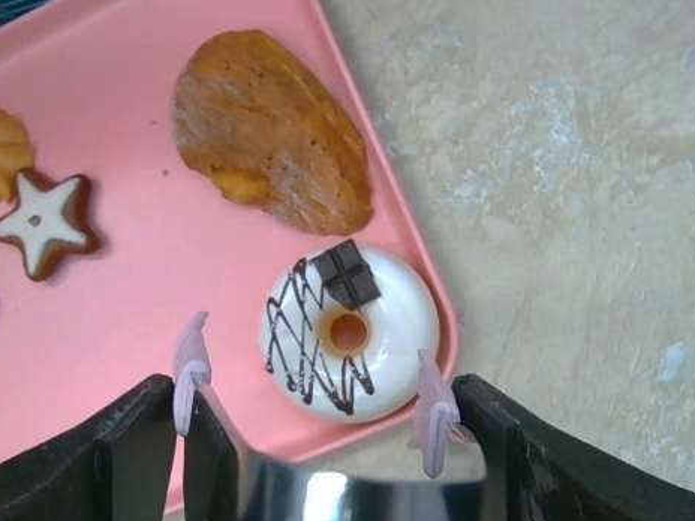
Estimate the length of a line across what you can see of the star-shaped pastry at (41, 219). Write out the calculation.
Real size ≈ 4.3 cm
Edges: (3, 241), (89, 192)
Size in pixels = sqrt((89 - 3)^2 + (241 - 192)^2) = 99 px
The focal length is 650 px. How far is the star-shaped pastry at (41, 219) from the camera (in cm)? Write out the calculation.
Depth = focal length * real size / size in pixels = 650 * 4.3 / 99 = 28.2 cm
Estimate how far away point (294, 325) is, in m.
0.237
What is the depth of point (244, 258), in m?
0.270
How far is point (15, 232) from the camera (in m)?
0.277
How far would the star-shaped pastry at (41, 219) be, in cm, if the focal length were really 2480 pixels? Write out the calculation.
Depth = focal length * real size / size in pixels = 2480 * 4.3 / 99 = 107.7 cm
